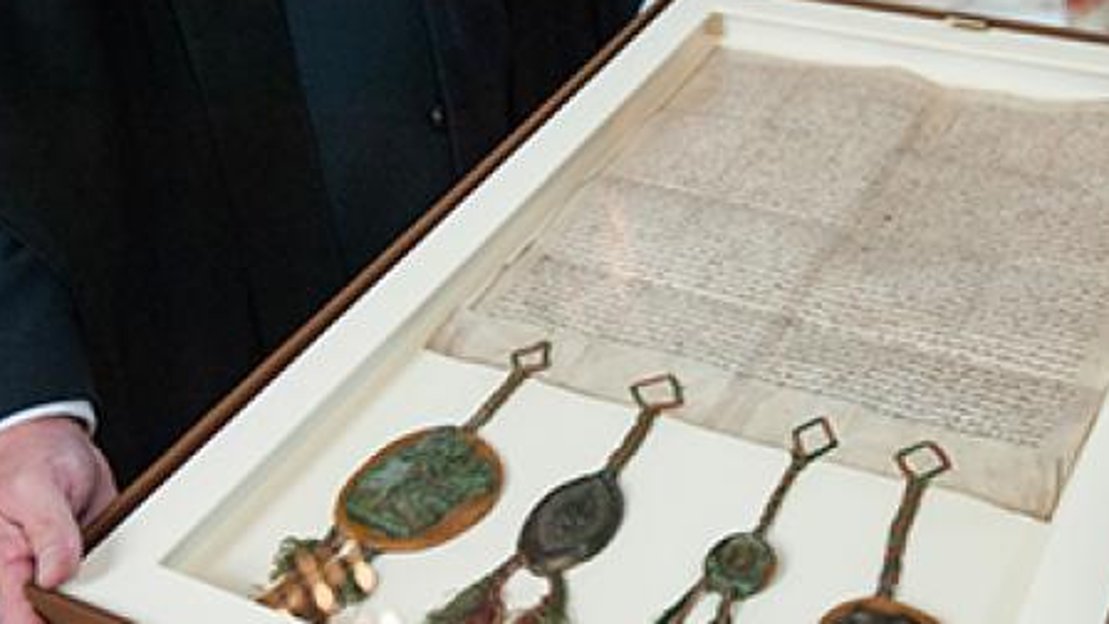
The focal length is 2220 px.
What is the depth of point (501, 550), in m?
1.217
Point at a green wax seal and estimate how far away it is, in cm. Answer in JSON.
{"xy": [419, 486], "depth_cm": 124.5}
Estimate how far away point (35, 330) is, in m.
1.380
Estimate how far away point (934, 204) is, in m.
1.435
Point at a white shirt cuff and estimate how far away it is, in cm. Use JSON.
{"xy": [33, 414], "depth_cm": 134.8}
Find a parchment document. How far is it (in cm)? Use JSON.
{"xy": [857, 266], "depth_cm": 139.0}
